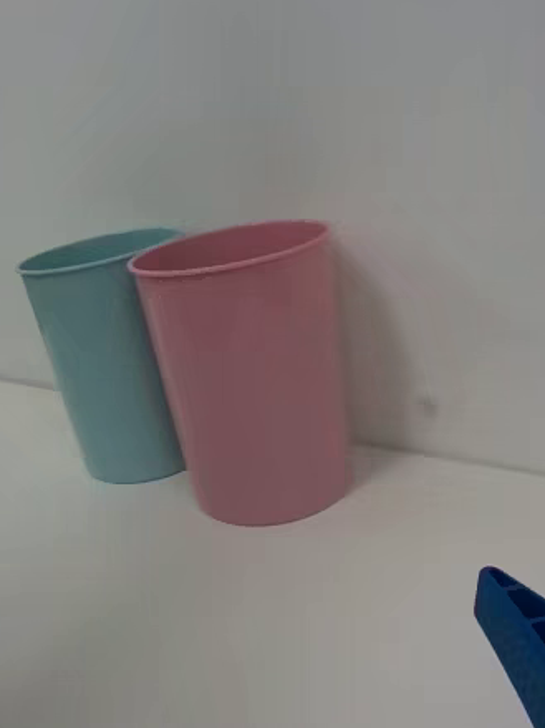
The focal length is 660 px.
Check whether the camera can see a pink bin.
Yes.

